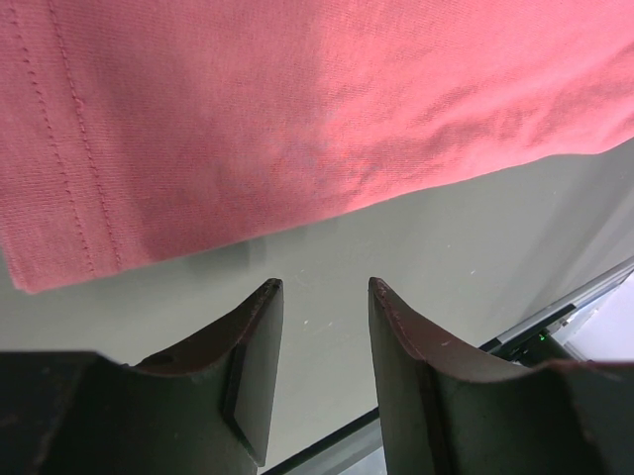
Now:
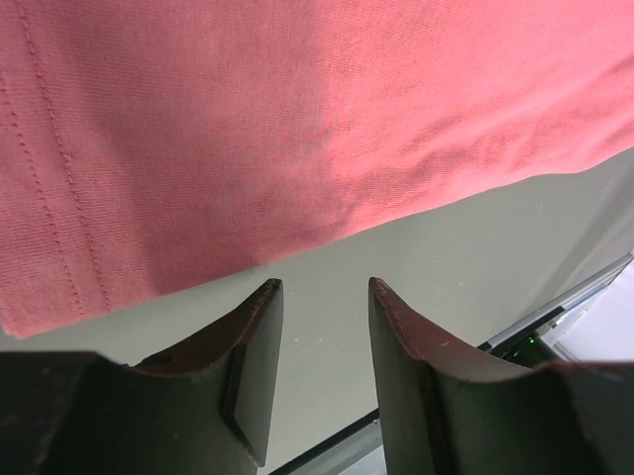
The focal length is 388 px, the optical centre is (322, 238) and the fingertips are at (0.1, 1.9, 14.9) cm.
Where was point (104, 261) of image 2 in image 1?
[114, 215]
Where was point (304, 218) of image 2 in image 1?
[317, 185]
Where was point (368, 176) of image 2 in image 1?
[381, 145]
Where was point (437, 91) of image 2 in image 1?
[454, 57]
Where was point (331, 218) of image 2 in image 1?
[344, 186]
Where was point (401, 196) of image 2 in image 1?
[416, 168]
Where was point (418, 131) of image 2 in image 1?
[433, 100]
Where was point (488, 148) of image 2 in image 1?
[504, 123]
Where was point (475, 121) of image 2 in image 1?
[492, 92]
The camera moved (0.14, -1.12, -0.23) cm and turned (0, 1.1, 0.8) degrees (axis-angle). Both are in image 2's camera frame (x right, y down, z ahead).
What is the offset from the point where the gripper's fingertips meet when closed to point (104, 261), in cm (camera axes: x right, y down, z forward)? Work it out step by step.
In image 1: (114, 215)
Lens distortion: small
Corrected for the turn = (114, 215) rotated by (0, -1.1, -0.8) degrees = (104, 218)
Parallax in y = 218 - 261 = -43 px
Pixels from centre = 218 - 238 = -20 px
Depth = (focal length * move down - pixels from centre * move ahead) / parallax = (388 * (-1.12) - (-20) * (-0.23)) / (-43) = (-434.56 - 4.6) / (-43) = -439.16 / (-43) = 10.2 cm
Right of the camera = (x - centre x) * depth / focal length = (104 - 322) * 10.2 / 388 = -5.7 cm
Down from the camera = (y - centre y) * depth / focal length = (261 - 238) * 10.2 / 388 = 0.6 cm
Offset = (right, down, depth) - fingertips = (-5.7, 0.6, 10.2) - (0.1, 1.9, 14.9) = (-5.8, -1.3, -4.7) cm
If I closed now, would that point be between the fingertips? no
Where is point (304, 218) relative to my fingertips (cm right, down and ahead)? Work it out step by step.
In image 1: (317, 185)
Lens distortion: small
Corrected for the turn = (317, 185) rotated by (0, -1.1, -0.8) degrees = (309, 185)
Parallax in y = 185 - 218 = -33 px
Pixels from centre = 185 - 238 = -53 px
Depth = (focal length * move down - pixels from centre * move ahead) / parallax = (388 * (-1.12) - (-53) * (-0.23)) / (-33) = (-434.56 - 12.19) / (-33) = -446.75 / (-33) = 13.5 cm
Right of the camera = (x - centre x) * depth / focal length = (304 - 322) * 13.5 / 388 = -0.6 cm
Down from the camera = (y - centre y) * depth / focal length = (218 - 238) * 13.5 / 388 = -0.7 cm
Offset = (right, down, depth) - fingertips = (-0.6, -0.7, 13.5) - (0.1, 1.9, 14.9) = (-0.7, -2.6, -1.4) cm
If I closed now, would that point be between the fingertips? no
